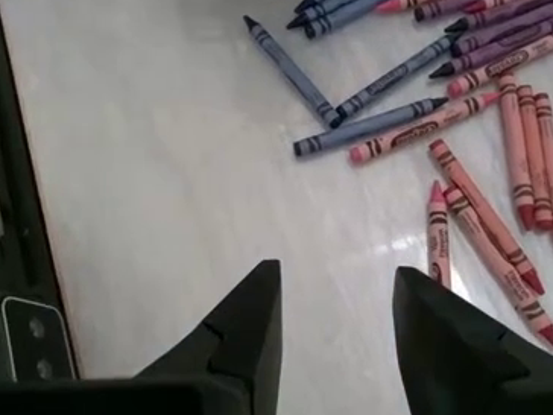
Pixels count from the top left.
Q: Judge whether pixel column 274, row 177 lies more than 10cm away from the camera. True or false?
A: true
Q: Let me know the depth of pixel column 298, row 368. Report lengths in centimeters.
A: ~21.1cm
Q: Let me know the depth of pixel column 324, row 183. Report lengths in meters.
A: ~0.254m
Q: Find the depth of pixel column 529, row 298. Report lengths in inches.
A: ~8.4in
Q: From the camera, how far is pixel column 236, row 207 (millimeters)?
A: ~249mm
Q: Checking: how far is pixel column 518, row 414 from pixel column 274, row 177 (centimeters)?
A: ~20.5cm
